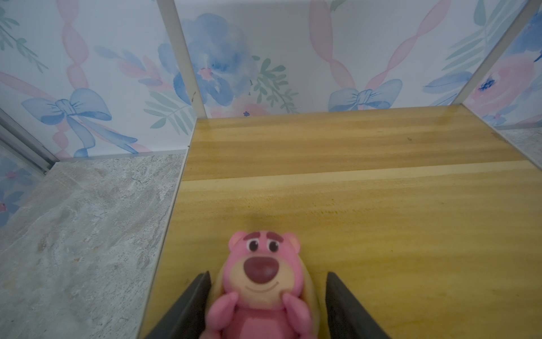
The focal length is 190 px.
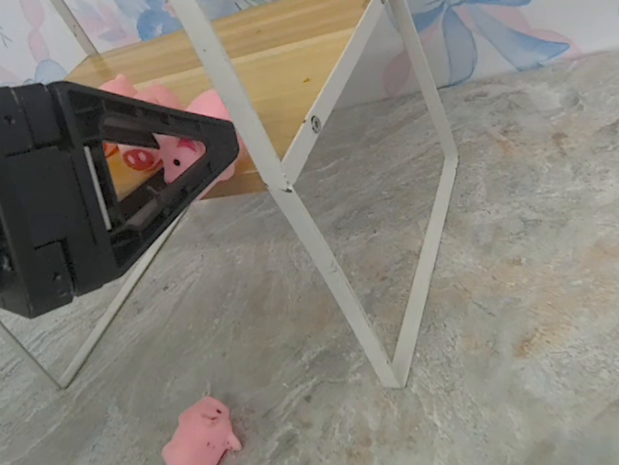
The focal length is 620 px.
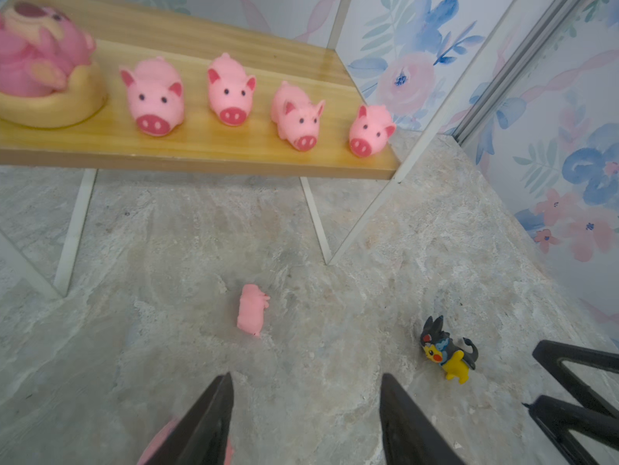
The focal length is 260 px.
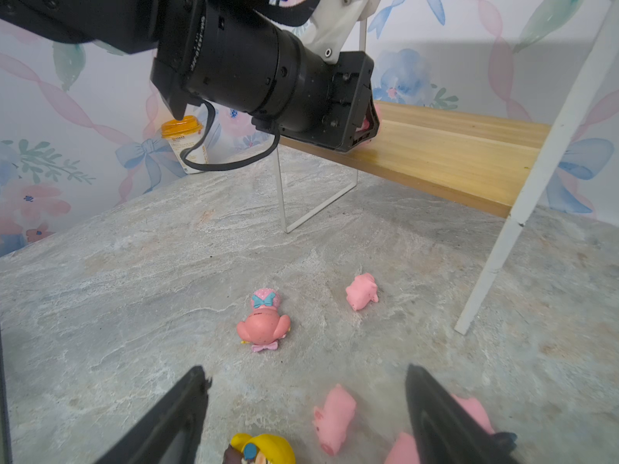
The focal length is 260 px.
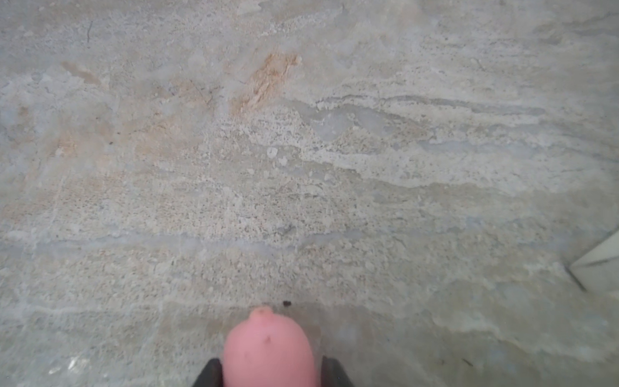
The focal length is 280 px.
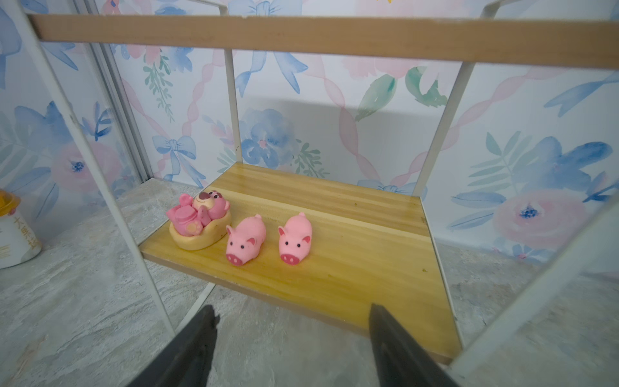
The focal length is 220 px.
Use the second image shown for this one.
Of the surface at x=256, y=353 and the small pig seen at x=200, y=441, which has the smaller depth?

small pig seen at x=200, y=441

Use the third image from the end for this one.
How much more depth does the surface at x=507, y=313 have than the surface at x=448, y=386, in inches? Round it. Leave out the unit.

2

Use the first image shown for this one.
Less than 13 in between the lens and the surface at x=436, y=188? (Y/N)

Y

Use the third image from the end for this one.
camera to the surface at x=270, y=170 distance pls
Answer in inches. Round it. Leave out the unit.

25

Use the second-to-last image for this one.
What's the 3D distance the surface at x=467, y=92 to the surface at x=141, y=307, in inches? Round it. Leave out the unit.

8

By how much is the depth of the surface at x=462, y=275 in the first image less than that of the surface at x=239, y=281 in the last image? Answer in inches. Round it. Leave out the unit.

3

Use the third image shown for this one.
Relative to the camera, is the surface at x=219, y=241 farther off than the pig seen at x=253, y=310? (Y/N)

Y

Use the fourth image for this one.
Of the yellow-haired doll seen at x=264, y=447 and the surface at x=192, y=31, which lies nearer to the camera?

surface at x=192, y=31

